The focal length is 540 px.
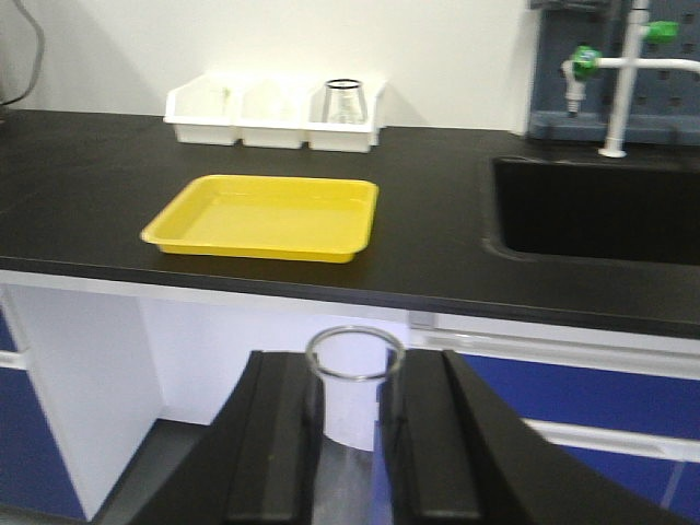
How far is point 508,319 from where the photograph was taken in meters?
0.707

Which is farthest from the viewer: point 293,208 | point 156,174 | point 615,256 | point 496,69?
point 496,69

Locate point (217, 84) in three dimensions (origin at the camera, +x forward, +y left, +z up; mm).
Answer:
(1402, 341, 420)

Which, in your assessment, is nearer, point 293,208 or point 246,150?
point 293,208

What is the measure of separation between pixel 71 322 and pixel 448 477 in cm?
114.4

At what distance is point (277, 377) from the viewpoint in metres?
0.108

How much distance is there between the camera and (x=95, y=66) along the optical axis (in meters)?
1.449

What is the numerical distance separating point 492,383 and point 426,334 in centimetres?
12.4

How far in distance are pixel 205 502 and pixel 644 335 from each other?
28.91 inches

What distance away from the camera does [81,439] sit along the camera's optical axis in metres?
1.152

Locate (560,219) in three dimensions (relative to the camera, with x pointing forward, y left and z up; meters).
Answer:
(1.181, -0.460, 0.060)

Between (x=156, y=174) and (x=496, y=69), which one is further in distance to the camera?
(x=496, y=69)

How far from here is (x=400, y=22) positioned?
1262 millimetres

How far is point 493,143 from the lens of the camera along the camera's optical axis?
48.85 inches

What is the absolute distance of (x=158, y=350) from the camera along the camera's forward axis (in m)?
1.397

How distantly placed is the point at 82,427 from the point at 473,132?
3.592 ft

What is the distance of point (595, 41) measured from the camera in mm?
1179
